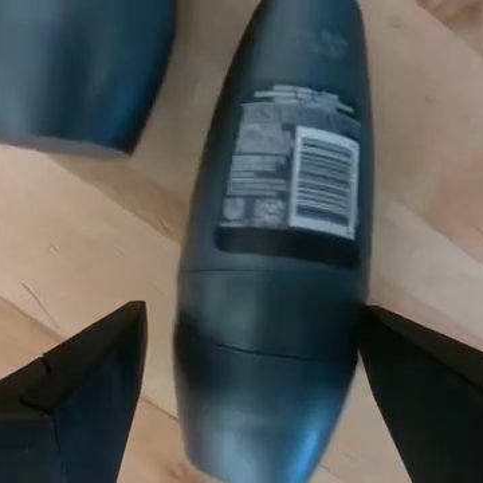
Prompt: Were the dark grey oval tube at (x=66, y=58) swapped with the grey Dove tube at (x=278, y=243), would the dark grey oval tube at (x=66, y=58) move toward the right side of the frame?
a: yes b: no
Response: a

Prompt: Of two statements, 'the dark grey oval tube at (x=66, y=58) is left of the centre' and 'the dark grey oval tube at (x=66, y=58) is right of the centre', which is false, the first or the second?
a: the first b: the second
Response: b

Prompt: If y increases upward from the bottom of the image, is the y of the grey Dove tube at (x=278, y=243) minus the y of the dark grey oval tube at (x=66, y=58) negative or positive?
a: negative b: positive
Response: a

